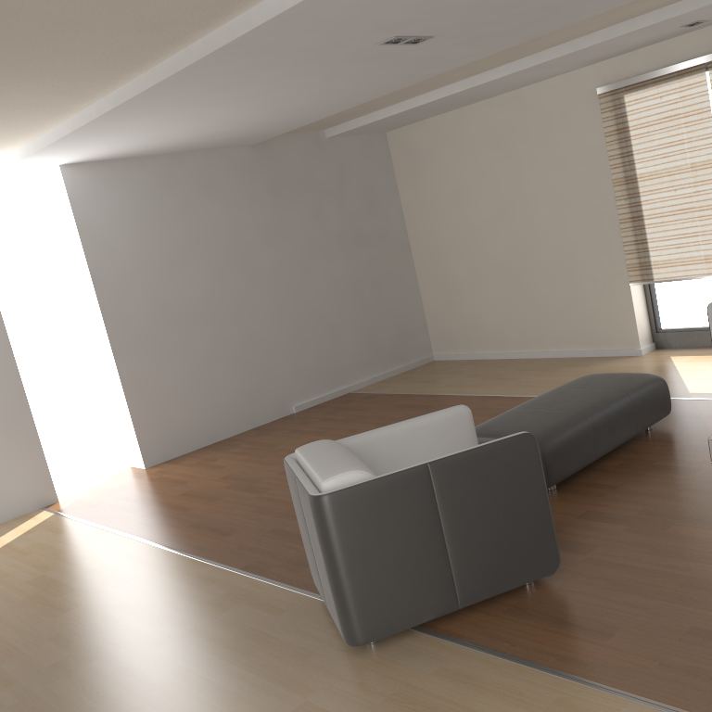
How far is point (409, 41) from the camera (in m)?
4.442
